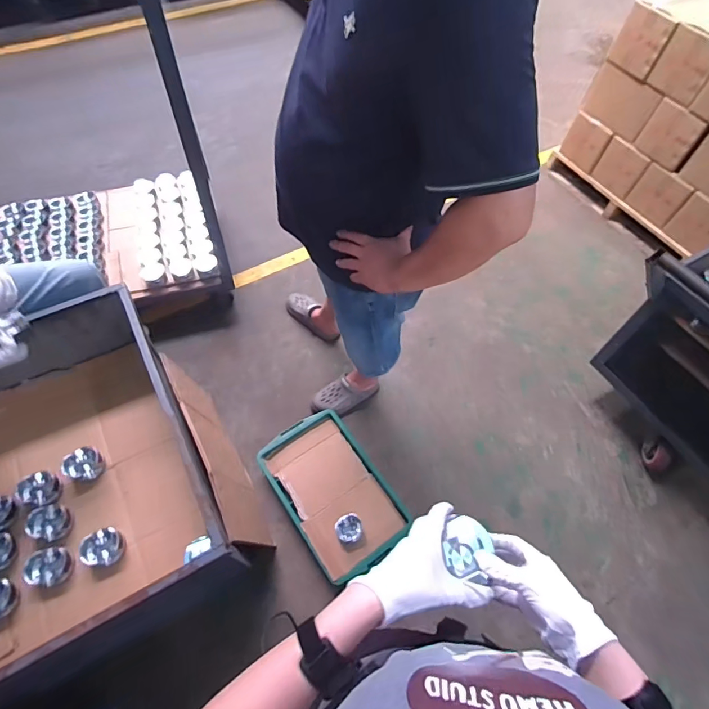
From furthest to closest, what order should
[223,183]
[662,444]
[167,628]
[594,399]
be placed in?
1. [223,183]
2. [594,399]
3. [662,444]
4. [167,628]

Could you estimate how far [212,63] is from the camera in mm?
2381

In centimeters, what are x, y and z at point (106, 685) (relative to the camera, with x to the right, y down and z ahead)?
(-63.9, 85.4, 109.8)

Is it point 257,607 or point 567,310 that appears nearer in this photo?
point 257,607

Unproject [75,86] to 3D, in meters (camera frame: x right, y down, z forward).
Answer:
(-1.343, -1.289, 2.051)

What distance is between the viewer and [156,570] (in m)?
1.02

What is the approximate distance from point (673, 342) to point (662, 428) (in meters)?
0.31

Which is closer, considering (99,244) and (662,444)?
(662,444)

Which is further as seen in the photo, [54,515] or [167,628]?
[167,628]

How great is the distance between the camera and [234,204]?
7.523 feet

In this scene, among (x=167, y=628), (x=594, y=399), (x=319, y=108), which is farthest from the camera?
(x=594, y=399)

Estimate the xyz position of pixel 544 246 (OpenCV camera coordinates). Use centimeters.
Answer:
(88.9, -50.6, 198.8)

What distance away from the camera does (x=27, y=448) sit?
1209 mm

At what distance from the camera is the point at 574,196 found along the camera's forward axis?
2.31 m

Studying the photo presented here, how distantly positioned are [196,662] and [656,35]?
2.78 meters

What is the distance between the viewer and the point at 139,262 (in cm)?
173.0

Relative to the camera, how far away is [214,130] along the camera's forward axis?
2.23 meters

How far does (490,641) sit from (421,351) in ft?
4.08

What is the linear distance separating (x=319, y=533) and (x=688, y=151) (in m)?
2.14

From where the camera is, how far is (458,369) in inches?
68.77

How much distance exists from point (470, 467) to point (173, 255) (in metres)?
1.42

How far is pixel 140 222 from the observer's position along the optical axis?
5.973ft

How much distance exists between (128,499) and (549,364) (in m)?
1.56
